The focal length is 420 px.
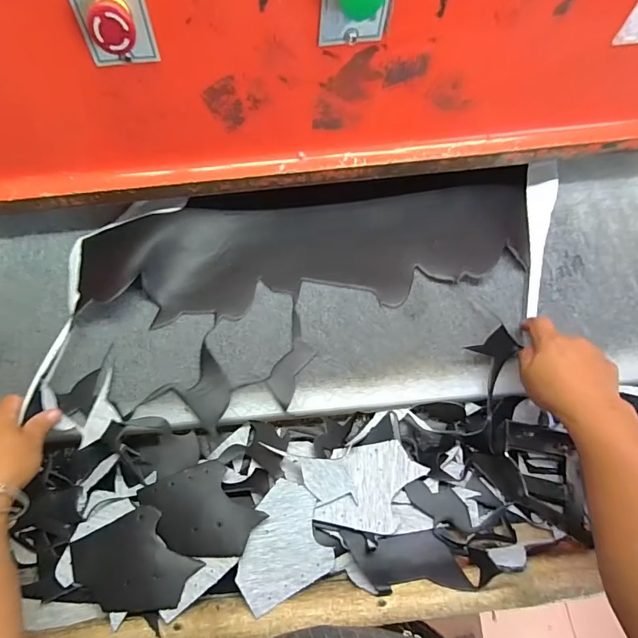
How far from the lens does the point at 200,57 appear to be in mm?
439

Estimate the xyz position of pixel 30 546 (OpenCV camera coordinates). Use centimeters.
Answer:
(-31.4, 24.7, 39.1)

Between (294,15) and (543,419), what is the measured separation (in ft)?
1.592

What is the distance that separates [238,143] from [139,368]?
292 millimetres

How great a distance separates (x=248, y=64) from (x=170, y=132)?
0.362 feet

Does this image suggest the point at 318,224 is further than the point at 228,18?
Yes

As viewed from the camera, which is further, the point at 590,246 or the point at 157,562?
the point at 590,246

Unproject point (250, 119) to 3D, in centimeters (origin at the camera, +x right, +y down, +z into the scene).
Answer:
(-8.1, -21.5, 50.7)

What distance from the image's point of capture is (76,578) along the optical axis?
37.0 centimetres

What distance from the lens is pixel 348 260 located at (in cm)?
57.0

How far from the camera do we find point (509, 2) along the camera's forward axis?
1.500ft

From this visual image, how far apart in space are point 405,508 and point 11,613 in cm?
38.1

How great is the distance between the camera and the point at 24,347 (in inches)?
19.19

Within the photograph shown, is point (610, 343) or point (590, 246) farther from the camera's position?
point (590, 246)

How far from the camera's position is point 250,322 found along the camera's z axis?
52.8 centimetres

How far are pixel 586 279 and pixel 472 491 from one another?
326 millimetres

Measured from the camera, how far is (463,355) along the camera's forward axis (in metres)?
0.527

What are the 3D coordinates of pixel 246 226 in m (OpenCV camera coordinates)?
(-0.098, -0.113, 0.564)

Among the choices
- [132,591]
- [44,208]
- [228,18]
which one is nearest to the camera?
[132,591]

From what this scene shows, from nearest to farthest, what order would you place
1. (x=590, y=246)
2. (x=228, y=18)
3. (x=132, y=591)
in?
(x=132, y=591), (x=228, y=18), (x=590, y=246)

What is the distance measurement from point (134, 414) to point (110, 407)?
29 mm

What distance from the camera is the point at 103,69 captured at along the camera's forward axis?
428 millimetres

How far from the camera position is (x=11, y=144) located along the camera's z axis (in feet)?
1.526
